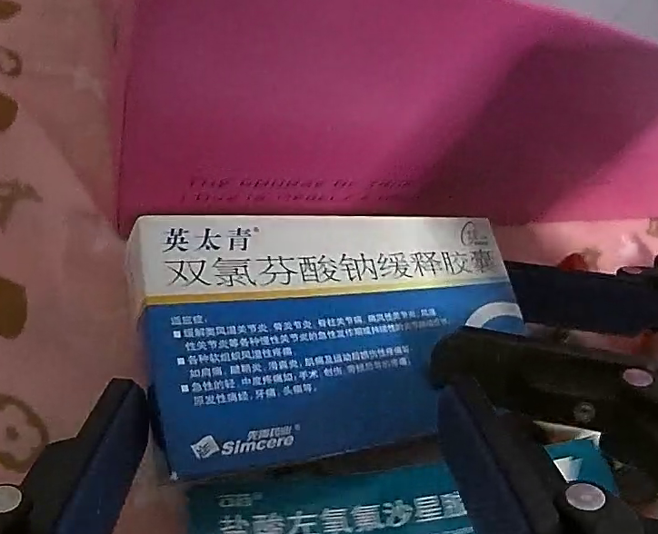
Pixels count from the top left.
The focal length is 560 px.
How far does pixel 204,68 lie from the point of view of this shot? I'd say 102 millimeters.
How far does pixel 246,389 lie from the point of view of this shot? I'd say 119 millimeters.
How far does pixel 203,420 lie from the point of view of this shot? I'd say 113 millimeters.
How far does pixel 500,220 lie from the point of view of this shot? I'd say 213 millimeters.
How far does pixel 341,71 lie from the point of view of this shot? I'd say 114 millimeters.
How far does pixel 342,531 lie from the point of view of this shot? I'd say 122 millimeters.
